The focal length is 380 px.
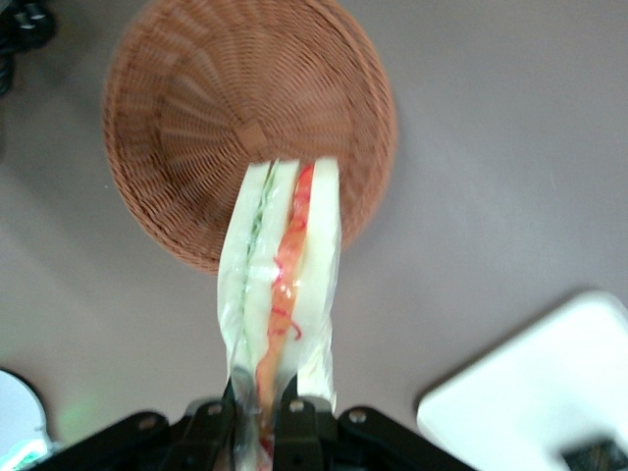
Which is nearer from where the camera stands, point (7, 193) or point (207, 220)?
point (207, 220)

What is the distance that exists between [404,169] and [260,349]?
312mm

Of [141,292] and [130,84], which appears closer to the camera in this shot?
[130,84]

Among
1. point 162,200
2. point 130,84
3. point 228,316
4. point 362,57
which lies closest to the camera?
point 228,316

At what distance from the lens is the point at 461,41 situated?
372mm

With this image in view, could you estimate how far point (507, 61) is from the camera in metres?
0.371

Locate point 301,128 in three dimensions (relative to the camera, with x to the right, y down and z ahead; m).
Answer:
(-0.016, -0.119, 0.403)

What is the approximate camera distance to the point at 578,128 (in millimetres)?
377

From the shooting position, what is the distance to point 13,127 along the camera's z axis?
459 mm

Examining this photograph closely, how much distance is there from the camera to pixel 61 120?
1.471 feet

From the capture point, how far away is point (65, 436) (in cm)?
57.8

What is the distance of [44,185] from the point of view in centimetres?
47.4

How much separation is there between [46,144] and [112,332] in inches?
9.99

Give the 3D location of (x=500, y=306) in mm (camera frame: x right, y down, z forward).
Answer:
(211, 76, 435)

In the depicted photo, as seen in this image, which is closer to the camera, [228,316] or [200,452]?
[200,452]

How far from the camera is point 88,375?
543 mm

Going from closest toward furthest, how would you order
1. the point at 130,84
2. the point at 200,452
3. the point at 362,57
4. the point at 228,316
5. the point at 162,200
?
the point at 200,452, the point at 228,316, the point at 362,57, the point at 130,84, the point at 162,200

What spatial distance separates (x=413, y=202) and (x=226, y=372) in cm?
33.0

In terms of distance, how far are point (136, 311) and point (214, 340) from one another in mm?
111

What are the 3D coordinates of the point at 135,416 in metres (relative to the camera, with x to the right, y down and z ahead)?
(-0.052, 0.051, 0.109)

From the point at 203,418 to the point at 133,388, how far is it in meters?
0.506

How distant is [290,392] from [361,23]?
36.9cm

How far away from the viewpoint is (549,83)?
371mm
